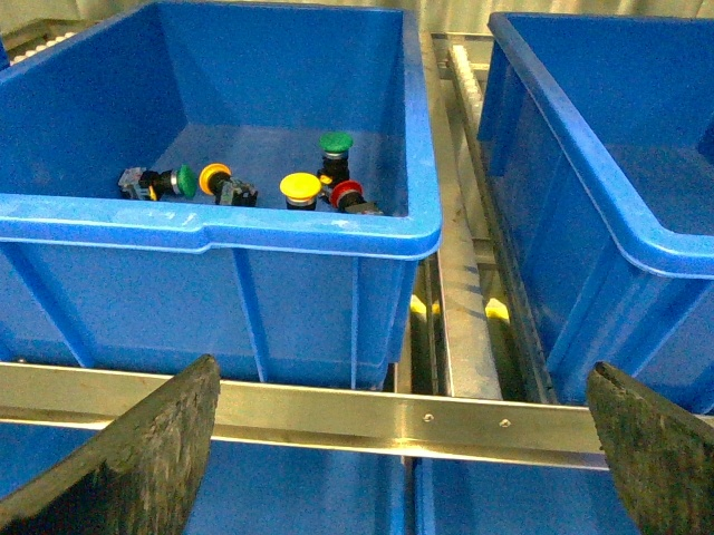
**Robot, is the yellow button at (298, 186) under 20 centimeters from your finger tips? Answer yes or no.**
no

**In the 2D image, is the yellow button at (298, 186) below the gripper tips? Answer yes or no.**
no

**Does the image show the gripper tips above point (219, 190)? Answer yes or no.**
no

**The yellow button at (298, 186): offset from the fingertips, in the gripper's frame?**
6.7 centimeters to the left / 8.5 centimeters down / 37.0 centimeters forward

